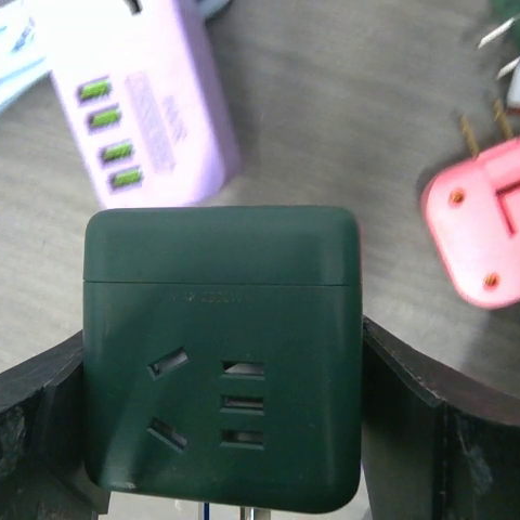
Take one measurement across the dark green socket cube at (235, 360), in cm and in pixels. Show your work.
Physical size ~ 5.2 cm
Endpoints: (85, 360), (360, 360)
Apparent size = 360 - 85 = 275 px
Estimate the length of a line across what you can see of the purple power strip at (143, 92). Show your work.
Physical size ~ 5.6 cm
Endpoints: (66, 114), (215, 72)
Apparent size = sqrt((215 - 66)**2 + (114 - 72)**2) = 155 px
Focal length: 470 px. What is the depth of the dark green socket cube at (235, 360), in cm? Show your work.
Depth = focal length * physical size / apparent size = 470 * 5.2 / 275 = 8.9 cm
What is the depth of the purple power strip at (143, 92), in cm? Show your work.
Depth = focal length * physical size / apparent size = 470 * 5.6 / 155 = 17.0 cm
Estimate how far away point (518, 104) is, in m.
0.174
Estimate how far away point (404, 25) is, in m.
0.182
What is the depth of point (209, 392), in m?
0.084
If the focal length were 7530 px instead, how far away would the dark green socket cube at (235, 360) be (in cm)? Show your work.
Depth = focal length * physical size / apparent size = 7530 * 5.2 / 275 = 142.4 cm
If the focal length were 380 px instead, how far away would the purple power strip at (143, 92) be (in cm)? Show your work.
Depth = focal length * physical size / apparent size = 380 * 5.6 / 155 = 13.7 cm
